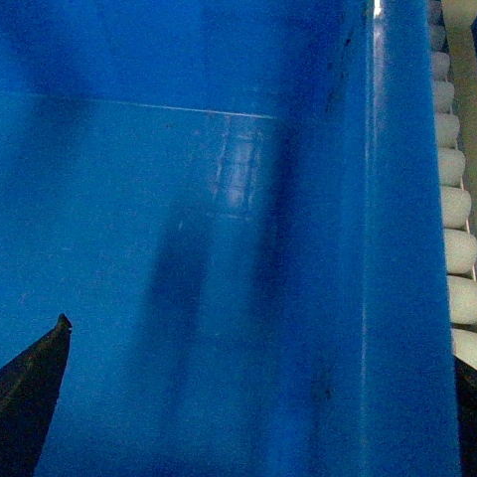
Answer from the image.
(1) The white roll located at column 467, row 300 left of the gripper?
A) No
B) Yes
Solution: A) No
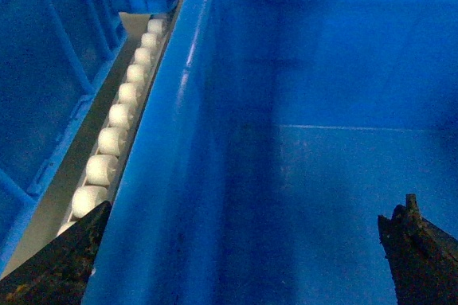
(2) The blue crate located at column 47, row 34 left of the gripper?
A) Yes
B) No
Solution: A) Yes
